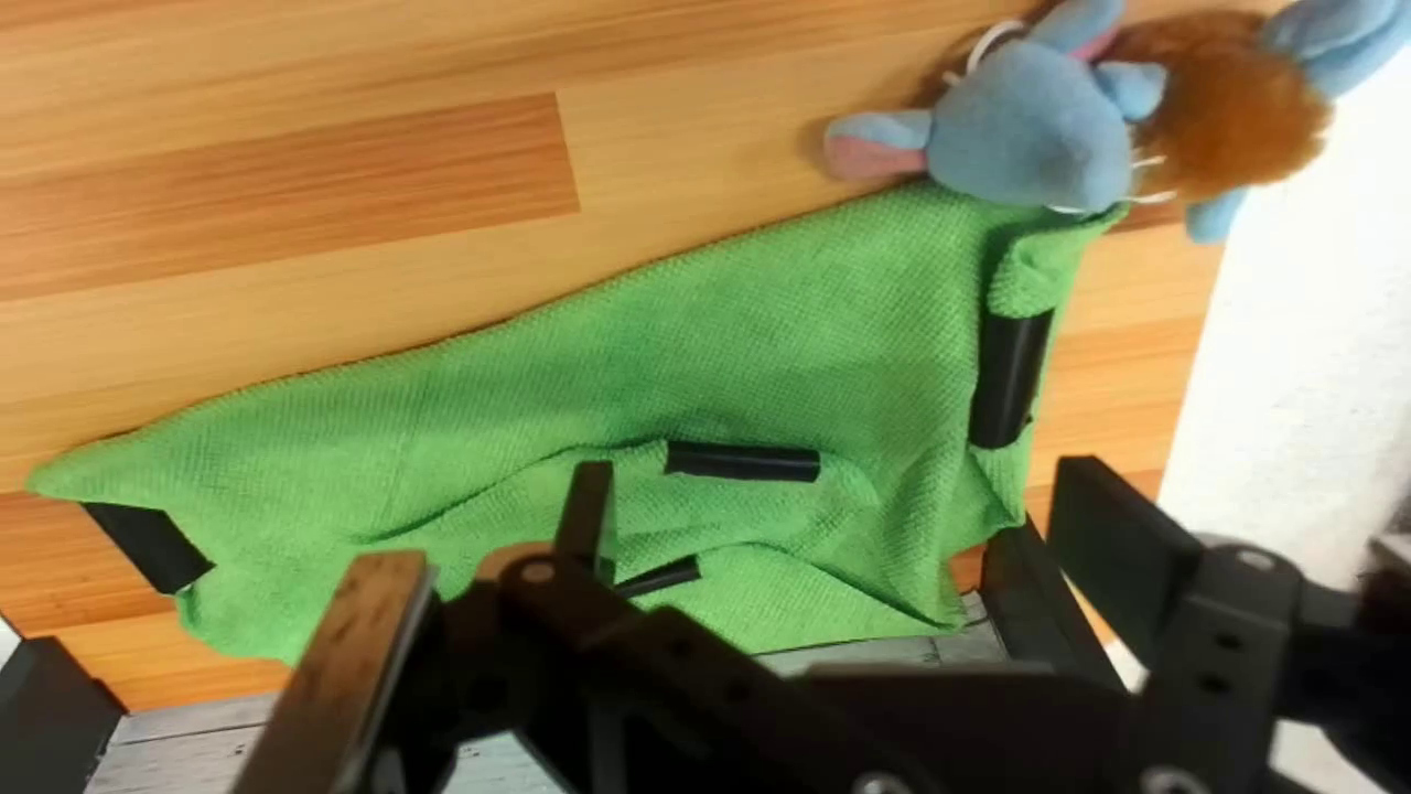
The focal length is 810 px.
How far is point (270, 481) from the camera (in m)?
0.226
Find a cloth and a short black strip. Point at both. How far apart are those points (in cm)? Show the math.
Cloth: pixel (790, 338), depth: about 21.6 cm
Short black strip: pixel (169, 560), depth: about 24.3 cm
Offset in the image plane: about 19.5 cm
Depth offset = 24.3 - 21.6 = 2.7 cm
Straight-line distance = sqrt(offset in the image plane^2 + depth offset^2) = sqrt(19.5^2 + 2.7^2) = 19.7 cm
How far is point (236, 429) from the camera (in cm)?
22.0
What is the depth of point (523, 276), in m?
0.207
